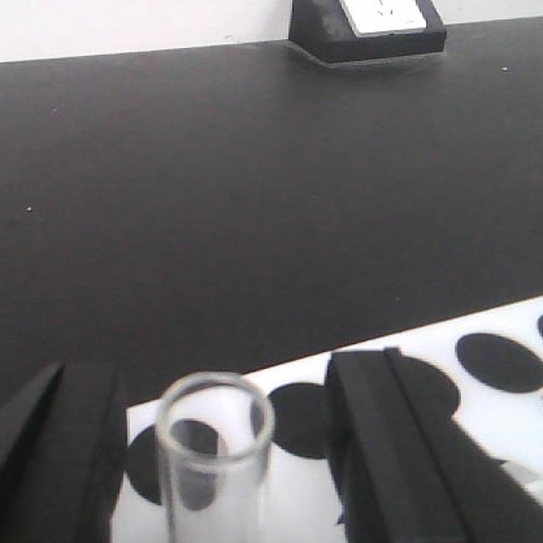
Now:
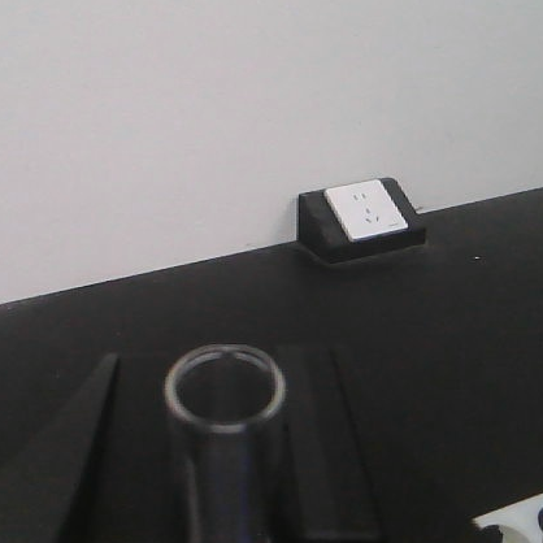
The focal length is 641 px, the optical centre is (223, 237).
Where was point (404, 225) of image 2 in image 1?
[422, 24]
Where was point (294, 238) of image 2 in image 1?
[285, 34]
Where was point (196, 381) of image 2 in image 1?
on the gripper
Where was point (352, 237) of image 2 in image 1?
[359, 30]
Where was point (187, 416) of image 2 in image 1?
on the gripper
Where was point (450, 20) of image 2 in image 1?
out of view
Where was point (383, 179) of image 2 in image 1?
out of view
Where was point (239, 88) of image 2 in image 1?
out of view
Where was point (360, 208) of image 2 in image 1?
out of view
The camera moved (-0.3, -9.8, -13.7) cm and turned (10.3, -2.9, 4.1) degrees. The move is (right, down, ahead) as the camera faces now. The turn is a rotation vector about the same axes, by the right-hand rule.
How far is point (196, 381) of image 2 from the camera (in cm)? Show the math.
In image 1: it moves with the camera, so can't triangulate
Estimated depth ≈ 9.4 cm
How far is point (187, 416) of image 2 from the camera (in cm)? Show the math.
In image 1: it moves with the camera, so can't triangulate
Estimated depth ≈ 8.4 cm
